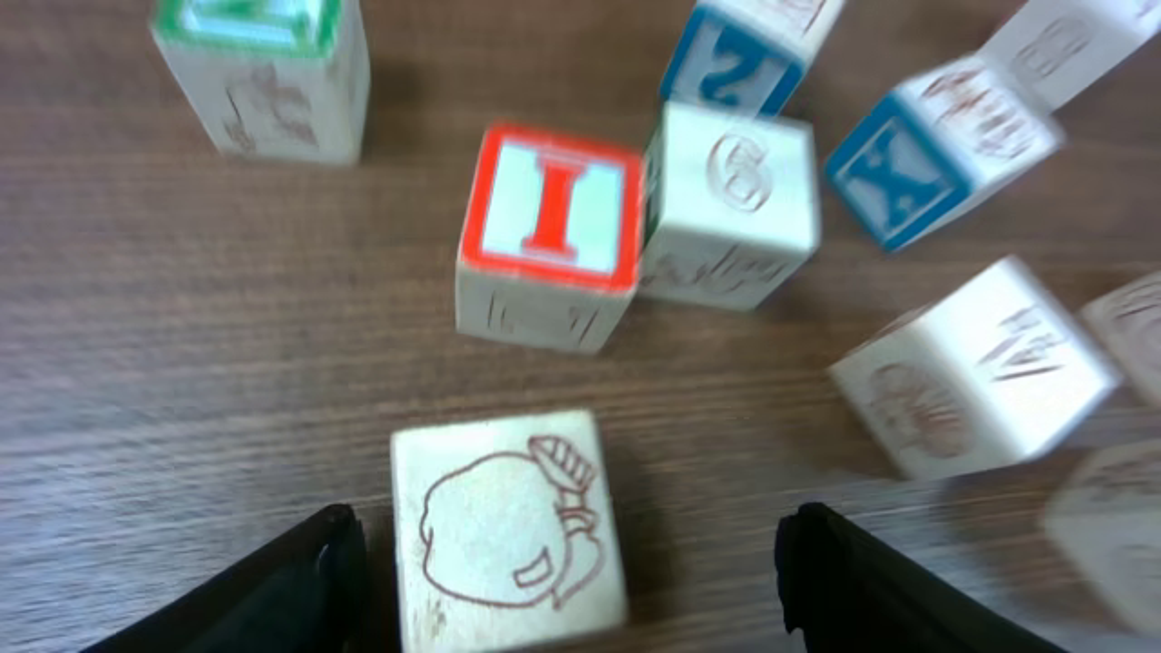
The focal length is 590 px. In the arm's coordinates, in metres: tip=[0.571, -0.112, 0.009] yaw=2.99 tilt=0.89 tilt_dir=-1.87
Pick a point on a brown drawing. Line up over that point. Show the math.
Brown drawing: pixel (514, 555)
Going straight down, the gripper lands at: (575, 536)
Offset right in the image ≈ -0.012 m
Offset up in the image ≈ -0.004 m
Image right, in the arm's axes = (cos(yaw), sin(yaw)) = (cos(2.99), sin(2.99)) = (-0.989, 0.151)
Image up, in the arm's axes = (-sin(yaw), cos(yaw)) = (-0.151, -0.989)
Move = offset right · image right + offset up · image up = -0.012 · (-0.989, 0.151) + (-0.004) · (-0.151, -0.989) = (0.012, 0.002) m
New position = tip + move = (0.571, -0.112) + (0.012, 0.002) = (0.583, -0.110) m
Distance to move = √(0.012² + 0.002²) = 0.012 m
Lined up already (within 0.02 m)? 0.012 < 0.02, so yes
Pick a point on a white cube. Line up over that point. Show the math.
White cube: pixel (731, 214)
Going straight down, the gripper lands at: (575, 536)
Offset right in the image ≈ 0.025 m
Offset up in the image ≈ 0.055 m
Image right, in the arm's axes = (cos(yaw), sin(yaw)) = (cos(2.99), sin(2.99)) = (-0.989, 0.151)
Image up, in the arm's axes = (-sin(yaw), cos(yaw)) = (-0.151, -0.989)
Move = offset right · image right + offset up · image up = 0.025 · (-0.989, 0.151) + 0.055 · (-0.151, -0.989) = (-0.033, -0.051) m
New position = tip + move = (0.571, -0.112) + (-0.033, -0.051) = (0.538, -0.163) m
Distance to move = √((-0.033)² + (-0.051)²) = 0.061 m
Lined up already (within 0.02 m)? 0.061 ≥ 0.02, so no
